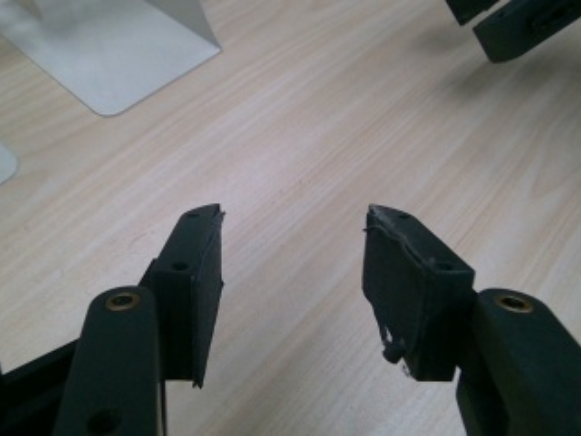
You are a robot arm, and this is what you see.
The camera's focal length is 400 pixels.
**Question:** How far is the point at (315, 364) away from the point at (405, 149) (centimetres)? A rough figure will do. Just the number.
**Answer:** 12

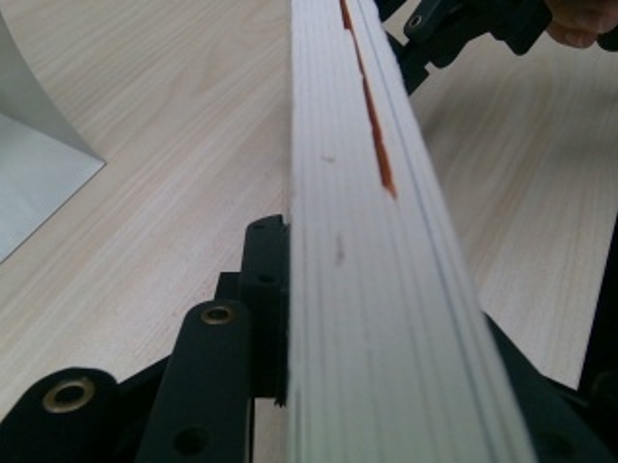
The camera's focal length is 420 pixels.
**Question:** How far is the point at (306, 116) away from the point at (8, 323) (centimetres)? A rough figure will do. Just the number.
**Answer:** 17

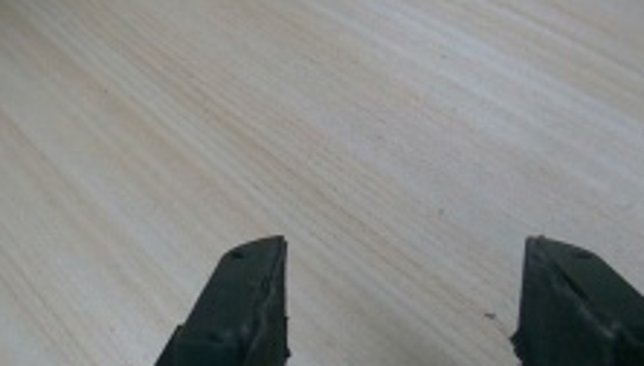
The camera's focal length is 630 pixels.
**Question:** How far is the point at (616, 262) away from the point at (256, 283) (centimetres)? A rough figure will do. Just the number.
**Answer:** 9

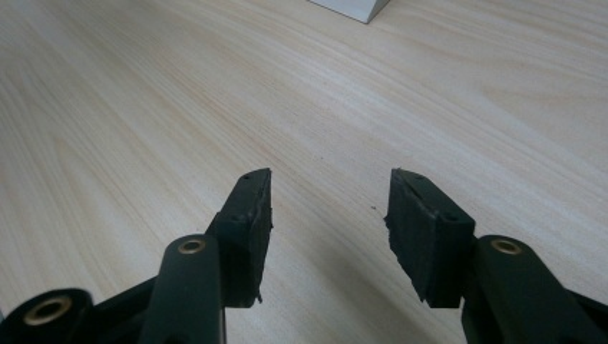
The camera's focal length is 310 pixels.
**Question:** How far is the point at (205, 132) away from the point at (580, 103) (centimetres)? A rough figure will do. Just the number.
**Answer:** 19

